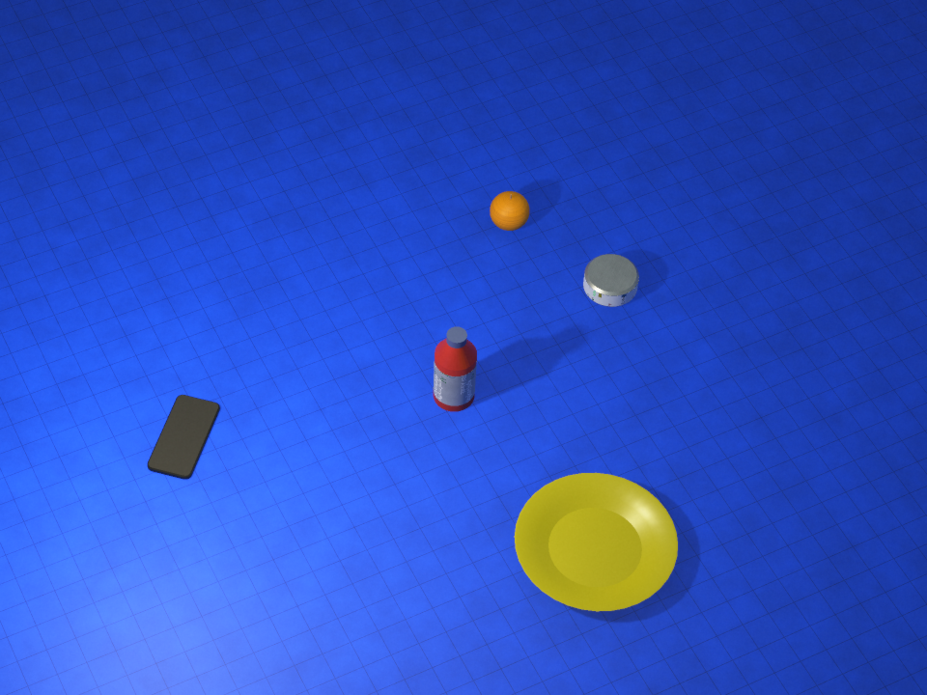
Depth of the bottle at x=455, y=371 from the viewer?
3.13 meters

Estimate the distance between the camera and the phone at x=183, y=436.
3.16 meters

I'd like the distance from the camera to the can at x=610, y=280.
3.33 meters

How far is the bottle at x=455, y=371 from the phone at x=183, y=436?
0.41 meters

Please report the distance between the lens and the plate at x=596, y=542.
3.08 meters

How far into the scene is the spot at pixel x=447, y=395, counting from the camera?
3.18 meters

Distance from the plate at x=596, y=542 to the can at x=610, y=280?
0.46 meters

Which lies at the greater depth: the spot at pixel x=176, y=446 or the spot at pixel x=68, y=36?
the spot at pixel x=68, y=36

